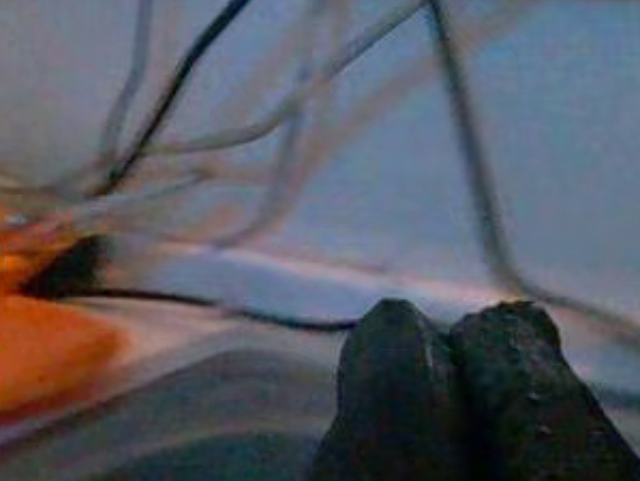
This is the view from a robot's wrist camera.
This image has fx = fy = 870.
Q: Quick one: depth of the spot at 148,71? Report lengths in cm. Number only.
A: 50.1
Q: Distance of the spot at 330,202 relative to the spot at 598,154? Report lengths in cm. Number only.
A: 14.6
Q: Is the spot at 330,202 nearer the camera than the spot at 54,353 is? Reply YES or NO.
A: NO
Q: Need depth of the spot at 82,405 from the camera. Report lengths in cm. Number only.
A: 35.2
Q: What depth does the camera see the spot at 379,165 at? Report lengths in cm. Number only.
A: 45.1
